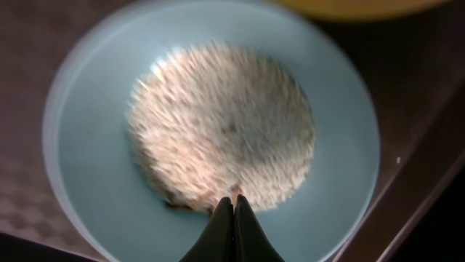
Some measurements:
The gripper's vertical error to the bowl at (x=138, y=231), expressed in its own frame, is 30 millimeters down.
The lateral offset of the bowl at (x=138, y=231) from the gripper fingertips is 49 millimeters to the left.
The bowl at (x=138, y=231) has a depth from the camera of 125 millimeters.
